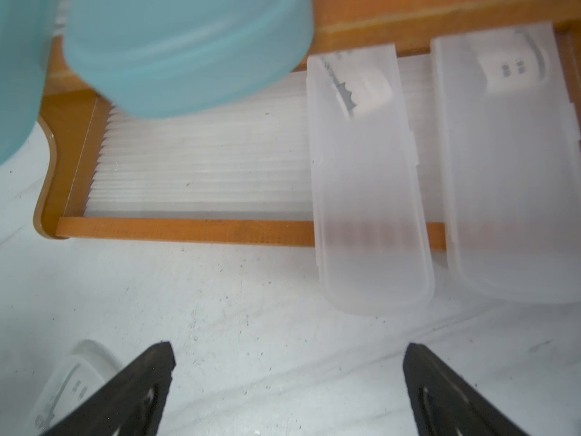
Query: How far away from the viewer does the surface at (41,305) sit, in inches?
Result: 10.4 inches
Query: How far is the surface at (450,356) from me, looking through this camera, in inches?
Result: 6.9 inches
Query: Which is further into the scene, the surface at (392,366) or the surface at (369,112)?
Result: the surface at (369,112)
